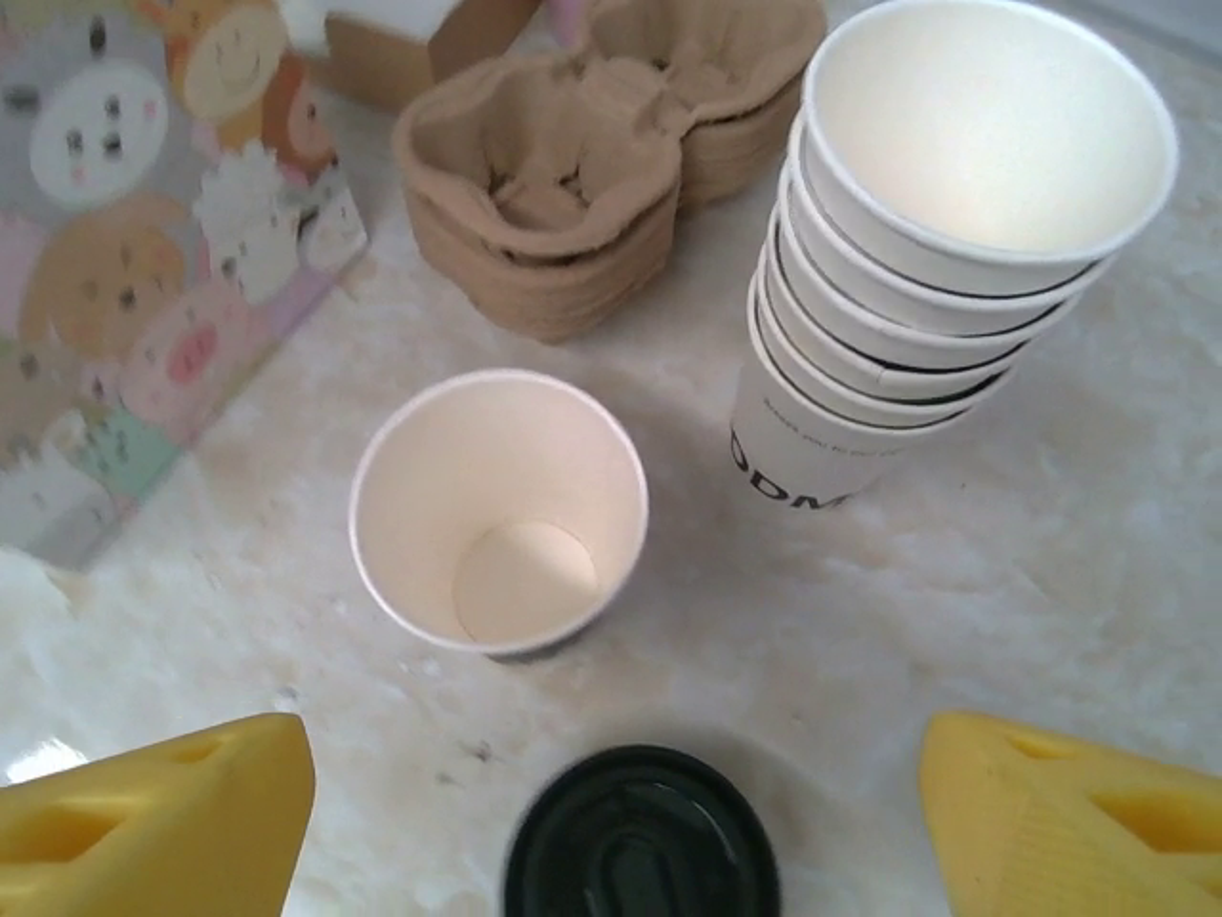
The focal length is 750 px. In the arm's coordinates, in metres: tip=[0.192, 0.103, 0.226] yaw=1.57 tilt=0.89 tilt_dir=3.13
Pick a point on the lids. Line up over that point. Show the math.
Lids: at (640, 841)
Spot straight below the gripper: (606, 792)
Error right in the picture ≈ 0.011 m
Error up in the picture ≈ -0.015 m
Picture right, in the arm's axes = (cos(yaw), sin(yaw)) = (cos(1.57), sin(1.57)) = (0.001, 1.000)
Picture up, in the arm's axes = (-sin(yaw), cos(yaw)) = (-1.000, 0.001)
Move = error right × picture right + error up × picture up = 0.011 × (0.001, 1.000) + (-0.015) × (-1.000, 0.001) = (0.015, 0.011) m
New position = tip + move = (0.192, 0.103) + (0.015, 0.011) = (0.207, 0.114) m
Length of the move = √(0.015² + 0.011²) = 0.019 m
Already lined up (within 0.02 m)? 0.019 < 0.02, so yes
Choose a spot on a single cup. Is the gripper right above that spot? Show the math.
Single cup: at (501, 512)
Spot straight below the gripper: (606, 792)
Error right in the picture ≈ -0.045 m
Error up in the picture ≈ 0.113 m
Picture right, in the arm's axes = (cos(yaw), sin(yaw)) = (cos(1.57), sin(1.57)) = (0.001, 1.000)
Picture up, in the arm's axes = (-sin(yaw), cos(yaw)) = (-1.000, 0.001)
Move = error right × picture right + error up × picture up = -0.045 × (0.001, 1.000) + 0.113 × (-1.000, 0.001) = (-0.113, -0.045) m
New position = tip + move = (0.192, 0.103) + (-0.113, -0.045) = (0.079, 0.058) m
Length of the move = √((-0.113)² + (-0.045)²) = 0.122 m
Lined up (within 0.02 m)? 0.122 ≥ 0.02, so no
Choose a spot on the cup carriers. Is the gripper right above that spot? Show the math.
Cup carriers: at (554, 191)
Spot straight below the gripper: (606, 792)
Error right in the picture ≈ -0.023 m
Error up in the picture ≈ 0.252 m
Picture right, in the arm's axes = (cos(yaw), sin(yaw)) = (cos(1.57), sin(1.57)) = (0.001, 1.000)
Picture up, in the arm's axes = (-sin(yaw), cos(yaw)) = (-1.000, 0.001)
Move = error right × picture right + error up × picture up = -0.023 × (0.001, 1.000) + 0.252 × (-1.000, 0.001) = (-0.252, -0.023) m
New position = tip + move = (0.192, 0.103) + (-0.252, -0.023) = (-0.060, 0.080) m
Length of the move = √((-0.252)² + (-0.023)²) = 0.253 m
Lined up (within 0.02 m)? 0.253 ≥ 0.02, so no
